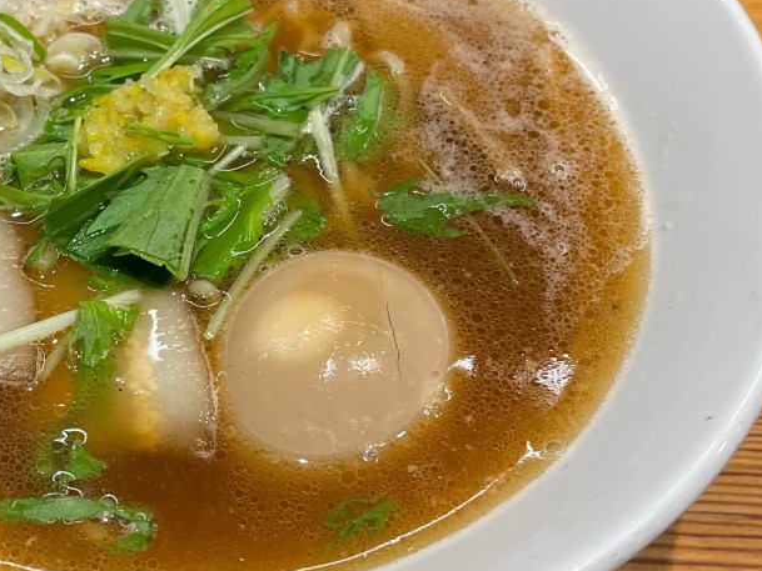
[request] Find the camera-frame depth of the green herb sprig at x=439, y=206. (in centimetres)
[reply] Roughly 33.4 centimetres
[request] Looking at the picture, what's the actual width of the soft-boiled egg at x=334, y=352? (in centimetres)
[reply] Roughly 4.3 centimetres
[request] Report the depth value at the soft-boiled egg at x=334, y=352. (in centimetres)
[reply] Roughly 30.8 centimetres
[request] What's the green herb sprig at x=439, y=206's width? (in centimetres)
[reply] Roughly 1.0 centimetres
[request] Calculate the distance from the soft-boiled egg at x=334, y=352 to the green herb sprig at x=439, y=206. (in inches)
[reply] Roughly 1.8 inches
